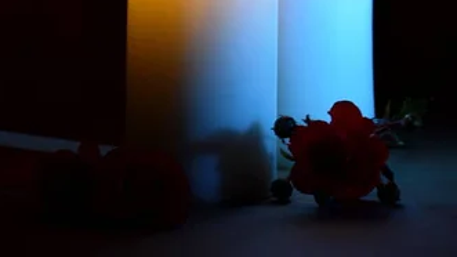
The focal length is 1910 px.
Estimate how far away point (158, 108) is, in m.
0.894
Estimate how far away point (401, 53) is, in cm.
122.8
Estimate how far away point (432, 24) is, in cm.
122.8
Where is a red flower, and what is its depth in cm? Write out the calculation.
Position in the image: (337, 155)
Edge pixels: (290, 178), (376, 136)
Size in pixels = sqrt((376 - 290)^2 + (178 - 136)^2) = 96 px
Physical size: about 4.4 cm
Depth = focal length * physical size / size in pixels = 1910 * 4.4 / 96 = 87.5 cm
